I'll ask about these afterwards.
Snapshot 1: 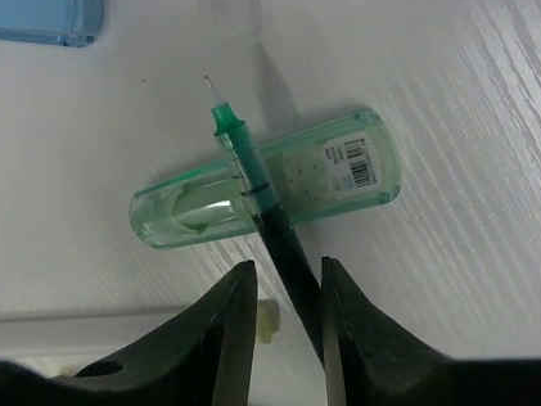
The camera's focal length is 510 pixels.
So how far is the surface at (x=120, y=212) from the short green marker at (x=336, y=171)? About 3.0 inches apart.
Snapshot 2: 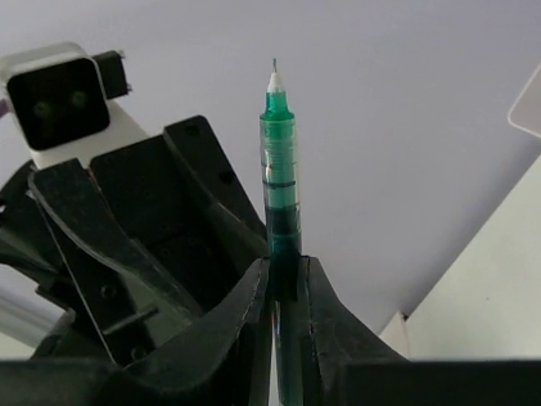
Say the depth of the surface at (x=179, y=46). I'd say 22.5 inches.
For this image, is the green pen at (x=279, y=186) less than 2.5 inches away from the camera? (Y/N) N
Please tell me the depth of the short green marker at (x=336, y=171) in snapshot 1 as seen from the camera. 5.8 inches from the camera.
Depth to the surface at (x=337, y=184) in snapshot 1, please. Estimated at 5.8 inches.
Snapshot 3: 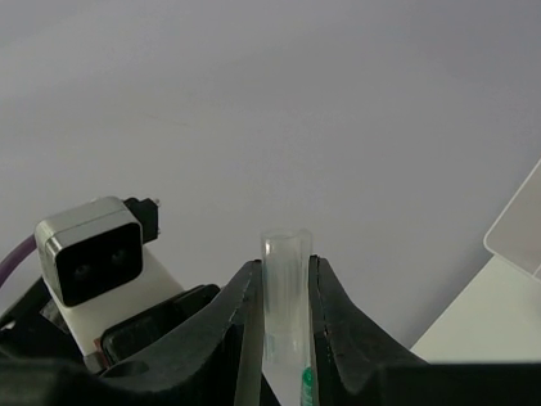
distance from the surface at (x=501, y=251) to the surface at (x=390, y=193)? roughly 9.1 inches
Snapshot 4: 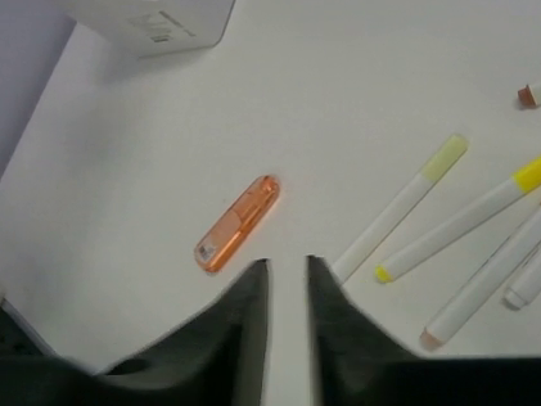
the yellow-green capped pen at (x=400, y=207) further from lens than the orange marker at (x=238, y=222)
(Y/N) N
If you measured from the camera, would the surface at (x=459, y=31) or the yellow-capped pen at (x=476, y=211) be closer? The yellow-capped pen at (x=476, y=211) is nearer the lens.
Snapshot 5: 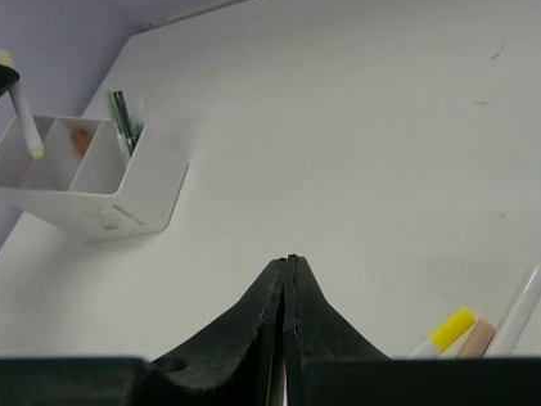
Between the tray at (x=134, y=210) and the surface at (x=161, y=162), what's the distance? Best guess: 2.4 inches.
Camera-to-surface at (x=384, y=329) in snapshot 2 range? Close to 27.5 inches.
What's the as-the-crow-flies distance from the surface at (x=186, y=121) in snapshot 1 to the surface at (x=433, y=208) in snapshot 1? Approximately 3.2 inches.
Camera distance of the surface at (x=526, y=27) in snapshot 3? 21.0 inches or so.
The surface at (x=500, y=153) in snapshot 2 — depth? Depth: 22.8 inches.
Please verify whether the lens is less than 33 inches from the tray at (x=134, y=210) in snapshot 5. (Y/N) Y
